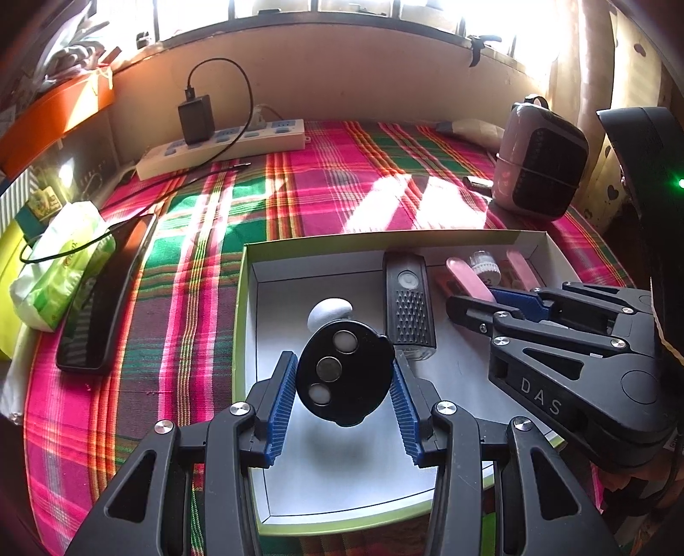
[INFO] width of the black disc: 1.6 inches
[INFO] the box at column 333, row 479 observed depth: 4.0 inches
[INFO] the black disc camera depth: 4.3 inches
